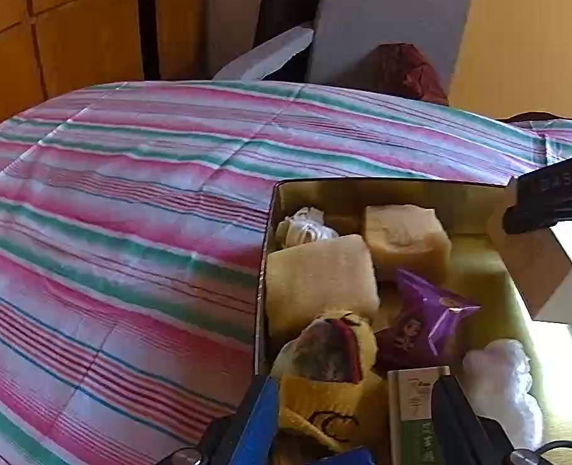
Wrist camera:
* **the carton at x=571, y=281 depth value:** 0.176 metres
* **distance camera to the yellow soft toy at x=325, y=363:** 0.175 metres
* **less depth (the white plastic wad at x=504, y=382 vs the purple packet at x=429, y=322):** the white plastic wad
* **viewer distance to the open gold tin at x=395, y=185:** 0.292 metres
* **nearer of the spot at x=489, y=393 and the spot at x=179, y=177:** the spot at x=489, y=393
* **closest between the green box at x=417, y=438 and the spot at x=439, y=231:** the green box at x=417, y=438
